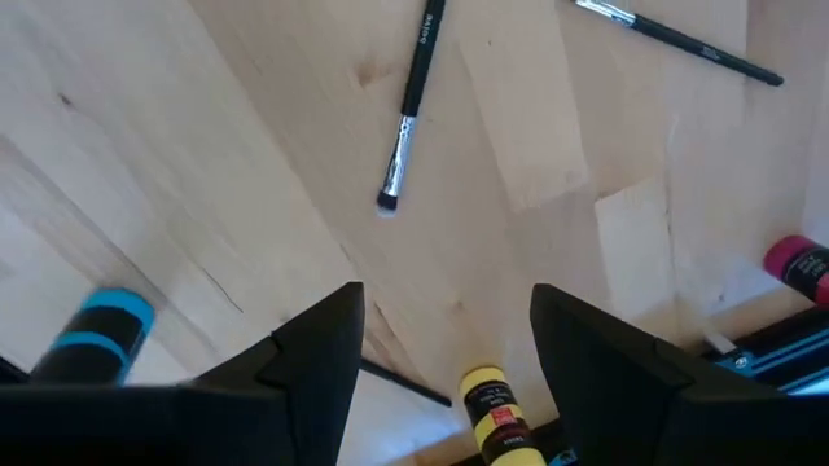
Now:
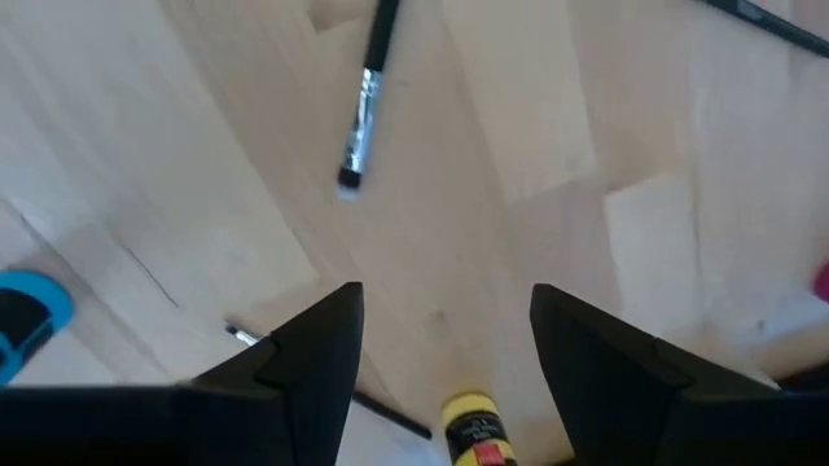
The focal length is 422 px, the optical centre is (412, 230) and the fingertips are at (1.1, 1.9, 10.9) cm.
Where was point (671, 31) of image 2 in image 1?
[649, 71]
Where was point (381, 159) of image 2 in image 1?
[413, 183]
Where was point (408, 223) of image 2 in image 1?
[435, 233]
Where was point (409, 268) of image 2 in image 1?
[435, 268]
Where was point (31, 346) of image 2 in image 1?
[135, 351]
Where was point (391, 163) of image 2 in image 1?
[422, 186]
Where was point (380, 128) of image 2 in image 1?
[413, 159]
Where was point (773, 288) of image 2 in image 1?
[732, 267]
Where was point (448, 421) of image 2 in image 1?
[466, 391]
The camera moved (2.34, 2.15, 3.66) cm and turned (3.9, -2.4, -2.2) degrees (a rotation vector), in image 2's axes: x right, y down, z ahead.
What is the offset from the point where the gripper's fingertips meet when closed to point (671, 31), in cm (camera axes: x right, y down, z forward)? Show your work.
Match in image 1: (649, 71)
Lens distortion: small
Without the rotation = (649, 71) rotated by (-3.9, 2.4, 2.2) degrees = (673, 109)
Shift in y = 109 − 31 = 78 px
Pixels from centre = 109 − 230 = -121 px
Depth = (focal length × move down − pixels from centre × move ahead) / shift = (422 × 2.15 − (-121) × 3.66) / 78 = (907.3 − (-442.86)) / 78 = 1350.16 / 78 = 17.3 cm
Right of the camera ≈ 10.8 cm
Down from the camera ≈ -8.2 cm
From the fingertips = (right, down, depth) − fingertips = (10.8, -8.2, 17.3) − (1.1, 1.9, 10.9) = (9.7, -10.1, 6.4) cm
If I closed now, would that point be between the fingertips? no
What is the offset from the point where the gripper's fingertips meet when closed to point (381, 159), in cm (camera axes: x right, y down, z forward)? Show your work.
Match in image 1: (413, 183)
Lens distortion: small
Without the rotation = (413, 183) rotated by (-3.9, 2.4, 2.2) degrees = (432, 212)
Shift in y = 212 − 159 = 53 px
Pixels from centre = 212 − 230 = -18 px
Depth = (focal length × move down − pixels from centre × move ahead) / shift = (422 × 2.15 − (-18) × 3.66) / 53 = (907.3 − (-65.88)) / 53 = 973.18 / 53 = 18.4 cm
Right of the camera = (x − centre x) × depth / focal length = (381 − 412) × 18.4 / 422 = -1.4 cm
Down from the camera = (y − centre y) × depth / focal length = (159 − 230) × 18.4 / 422 = -3.1 cm
From the fingertips = (right, down, depth) − fingertips = (-1.4, -3.1, 18.4) − (1.1, 1.9, 10.9) = (-2.5, -5.0, 7.5) cm
If I closed now, would that point be between the fingertips? no
